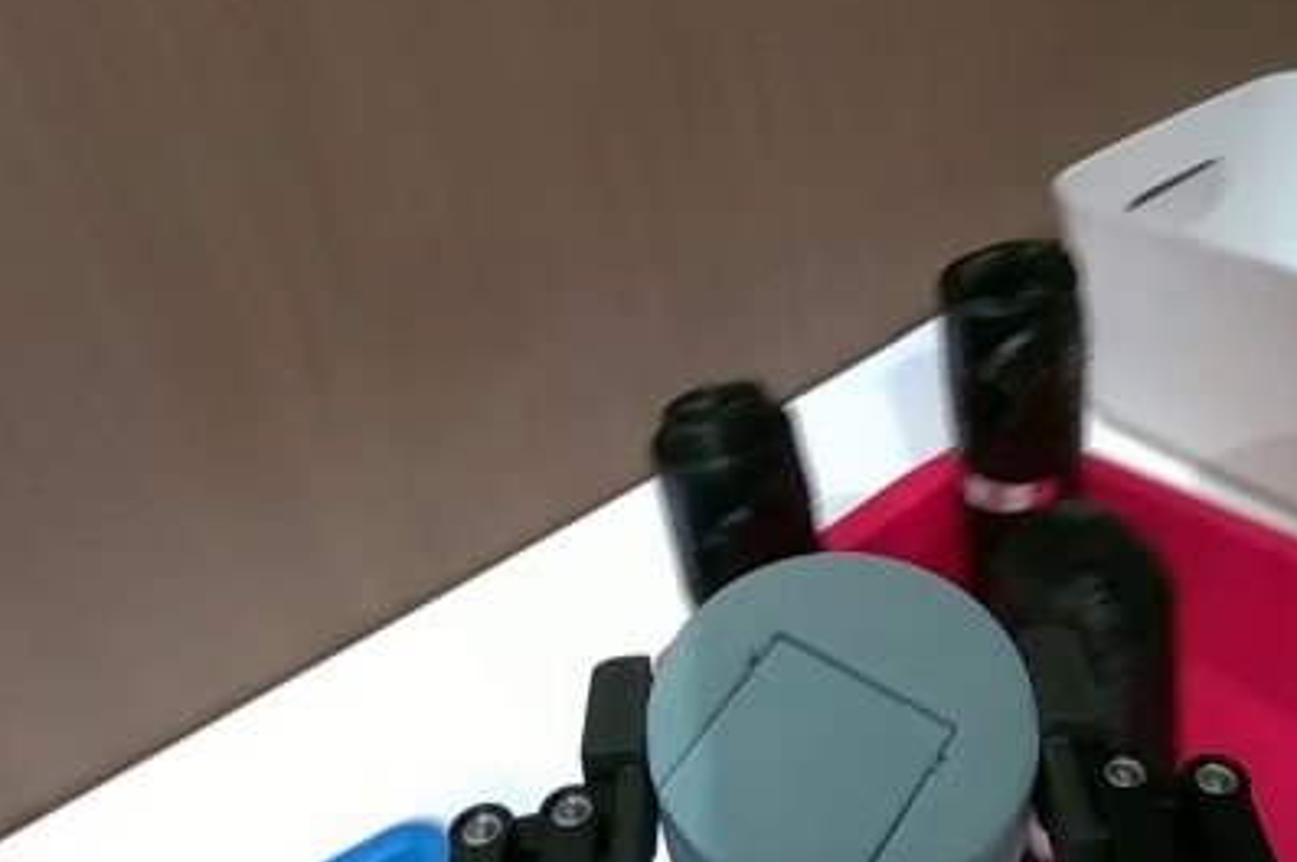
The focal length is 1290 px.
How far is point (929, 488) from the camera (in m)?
0.46
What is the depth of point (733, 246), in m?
0.62
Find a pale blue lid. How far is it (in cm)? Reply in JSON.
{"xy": [821, 765], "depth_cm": 16.1}
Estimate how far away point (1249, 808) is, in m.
0.15
